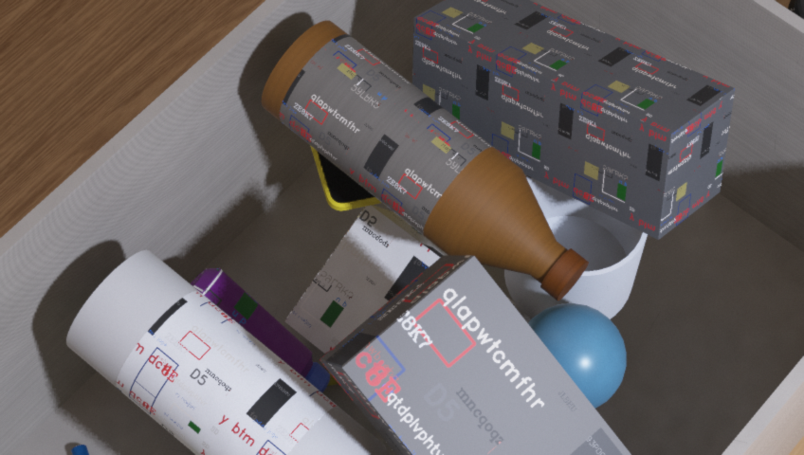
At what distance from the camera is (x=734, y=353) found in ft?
4.161

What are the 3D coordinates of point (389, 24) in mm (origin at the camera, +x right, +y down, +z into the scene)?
(-9, -143, 1295)

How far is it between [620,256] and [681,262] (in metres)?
0.095

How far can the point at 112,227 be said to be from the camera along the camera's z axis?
1142mm

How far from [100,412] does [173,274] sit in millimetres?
175

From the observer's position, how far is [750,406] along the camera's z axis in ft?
4.098

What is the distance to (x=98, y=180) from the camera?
1.089 metres

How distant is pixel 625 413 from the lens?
124.5 cm

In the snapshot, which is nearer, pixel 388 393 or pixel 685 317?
pixel 388 393

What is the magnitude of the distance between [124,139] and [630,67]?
0.306 meters

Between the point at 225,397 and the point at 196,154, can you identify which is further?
the point at 196,154

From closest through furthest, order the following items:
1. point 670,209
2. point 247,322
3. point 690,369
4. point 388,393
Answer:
point 388,393 → point 670,209 → point 247,322 → point 690,369

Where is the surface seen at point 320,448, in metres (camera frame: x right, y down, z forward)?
(-0.047, 0.127, 1.060)

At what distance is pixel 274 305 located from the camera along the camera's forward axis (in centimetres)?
128.1

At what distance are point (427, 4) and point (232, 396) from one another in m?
0.386

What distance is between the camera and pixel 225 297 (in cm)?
116.9

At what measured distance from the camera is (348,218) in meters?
1.316

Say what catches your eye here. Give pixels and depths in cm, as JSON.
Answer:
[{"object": "box", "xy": [578, 107], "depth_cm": 109.1}]
